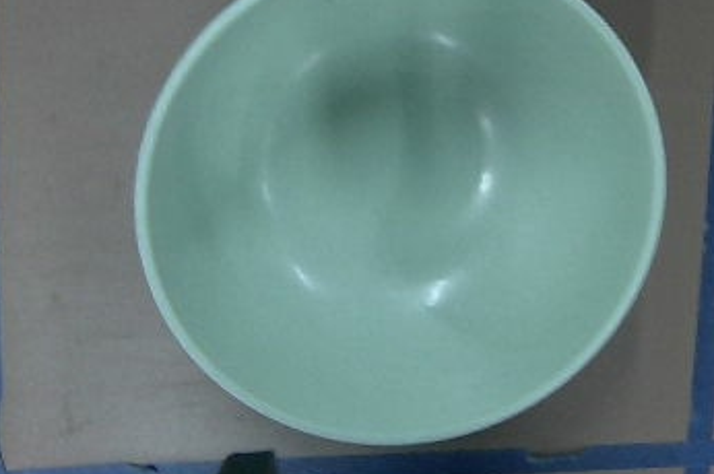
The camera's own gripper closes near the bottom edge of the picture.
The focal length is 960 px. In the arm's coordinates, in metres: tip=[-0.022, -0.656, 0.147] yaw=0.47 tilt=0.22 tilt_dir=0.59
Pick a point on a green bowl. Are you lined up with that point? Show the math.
Green bowl: at (399, 167)
Where the gripper would land: (429, 265)
Gap right in the picture ~ -0.008 m
Gap up in the picture ~ 0.032 m
Picture right, in the arm's axes = (cos(yaw), sin(yaw)) = (cos(0.47), sin(0.47)) = (0.892, 0.453)
Picture up, in the arm's axes = (-sin(yaw), cos(yaw)) = (-0.453, 0.892)
Move = gap right * picture right + gap up * picture up = -0.008 * (0.892, 0.453) + 0.032 * (-0.453, 0.892) = (-0.022, 0.025) m
Goal = tip + move = (-0.022, -0.656) + (-0.022, 0.025) = (-0.044, -0.631) m
Length of the move = sqrt((-0.022)**2 + 0.025**2) = 0.033 m
Lined up (within 0.02 m)? 0.033 >= 0.02, so no
